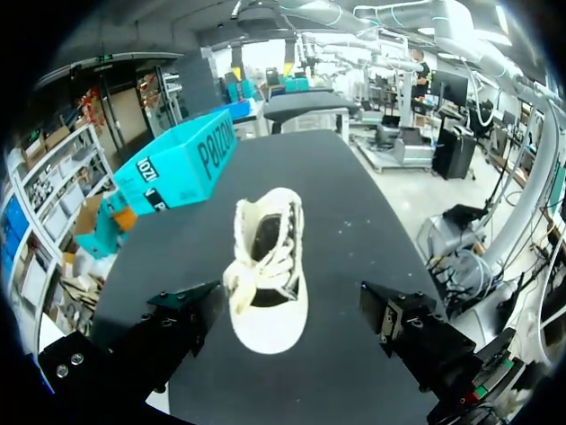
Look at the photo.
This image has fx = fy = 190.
Prompt: I need to know: is the shoe near x=268, y=267 over 30 centimeters from the camera? Write 1 for yes and 0 for no.
Response: 0

Prompt: ok so point x=184, y=131 and the black table near x=366, y=204, which one is further away from the camera in this shot
Response: point x=184, y=131

Prompt: How far do you reckon the black table near x=366, y=204 is from the shoe near x=268, y=267, in centimetres?
Response: 25.7 centimeters

Prompt: Estimate depth: point x=387, y=217. Answer in centimetres.
Response: 32.1 centimeters

Prompt: Let me know the depth of point x=163, y=304. Answer in centimetres.
Response: 6.2 centimeters

